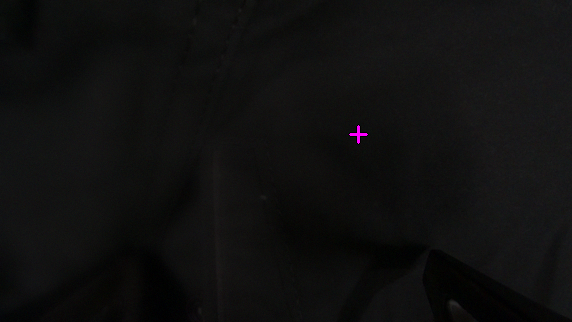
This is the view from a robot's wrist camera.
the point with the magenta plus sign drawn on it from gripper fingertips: 4.9cm
